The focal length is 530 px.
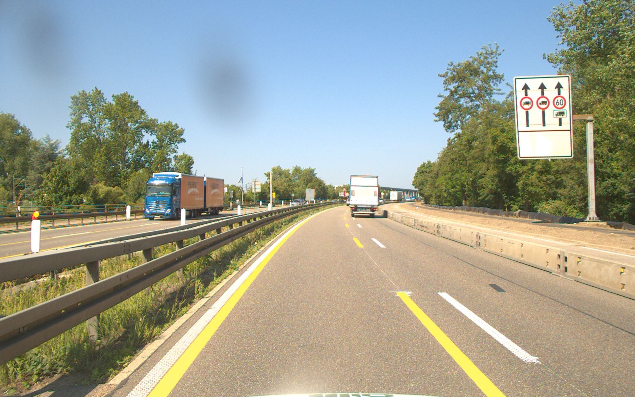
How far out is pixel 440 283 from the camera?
33.2ft

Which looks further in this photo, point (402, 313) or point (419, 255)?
point (419, 255)

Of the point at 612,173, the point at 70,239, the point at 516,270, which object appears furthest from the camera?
the point at 612,173

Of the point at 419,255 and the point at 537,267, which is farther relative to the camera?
the point at 419,255

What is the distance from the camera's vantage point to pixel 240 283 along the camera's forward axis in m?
9.85

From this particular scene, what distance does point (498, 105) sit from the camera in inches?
2025

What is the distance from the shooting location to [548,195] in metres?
50.4

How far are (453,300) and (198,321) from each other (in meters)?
3.98

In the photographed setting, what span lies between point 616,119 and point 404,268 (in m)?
22.7

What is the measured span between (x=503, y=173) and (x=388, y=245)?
30356 millimetres

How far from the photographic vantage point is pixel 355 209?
1715 inches

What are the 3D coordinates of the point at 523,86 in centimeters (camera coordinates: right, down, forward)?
(1082, -556, 2875)

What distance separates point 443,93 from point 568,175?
20405mm

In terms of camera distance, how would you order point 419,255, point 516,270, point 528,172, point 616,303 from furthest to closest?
1. point 528,172
2. point 419,255
3. point 516,270
4. point 616,303

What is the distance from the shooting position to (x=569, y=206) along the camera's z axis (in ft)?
124

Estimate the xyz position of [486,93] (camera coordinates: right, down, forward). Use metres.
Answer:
(16.94, -10.01, 55.26)

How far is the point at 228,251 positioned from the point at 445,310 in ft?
26.1

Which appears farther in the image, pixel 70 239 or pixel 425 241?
pixel 70 239

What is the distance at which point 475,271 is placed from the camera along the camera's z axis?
38.7 feet

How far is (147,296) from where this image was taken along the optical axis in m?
7.73

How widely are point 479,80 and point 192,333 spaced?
51.5 metres

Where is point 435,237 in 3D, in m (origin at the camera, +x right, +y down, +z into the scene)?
(4.79, 1.70, 22.62)

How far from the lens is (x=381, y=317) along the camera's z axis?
23.2ft
